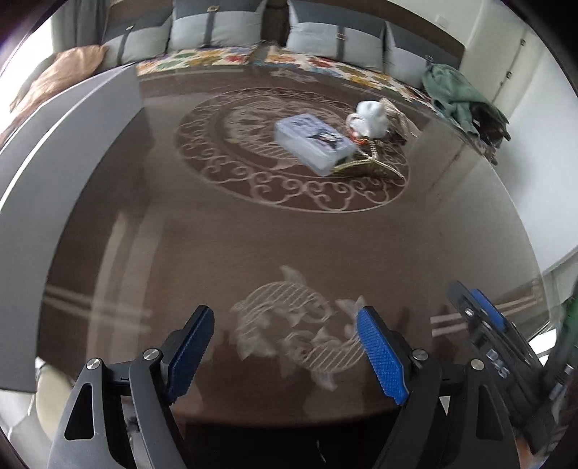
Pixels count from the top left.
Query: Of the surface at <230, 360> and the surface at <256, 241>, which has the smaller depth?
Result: I'd say the surface at <230, 360>.
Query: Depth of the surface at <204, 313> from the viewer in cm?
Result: Roughly 10.8 centimetres from the viewpoint.
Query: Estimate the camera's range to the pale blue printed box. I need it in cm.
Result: Its depth is about 22.7 centimetres.
